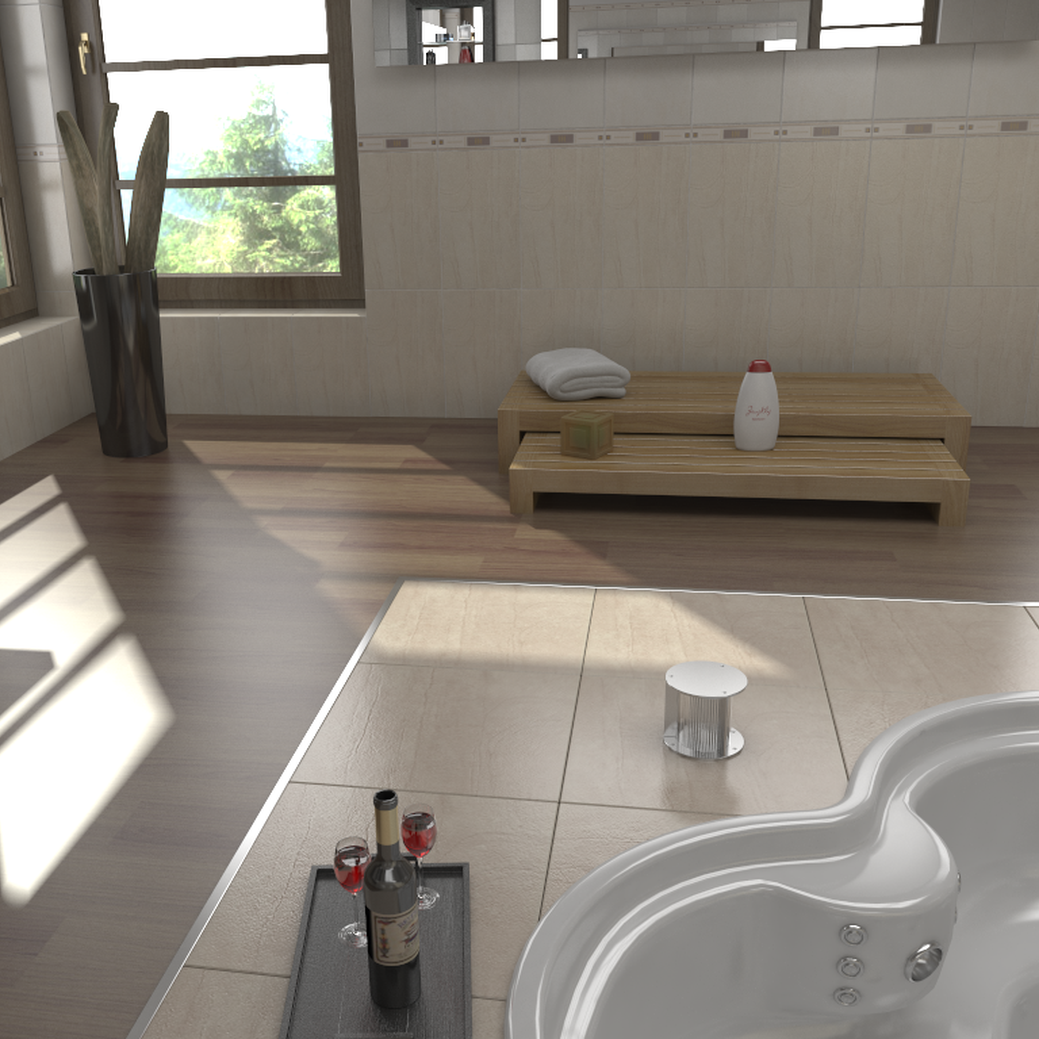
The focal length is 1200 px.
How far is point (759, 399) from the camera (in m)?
3.580
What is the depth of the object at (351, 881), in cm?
172.7
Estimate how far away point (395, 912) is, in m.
1.555
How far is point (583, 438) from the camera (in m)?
3.595
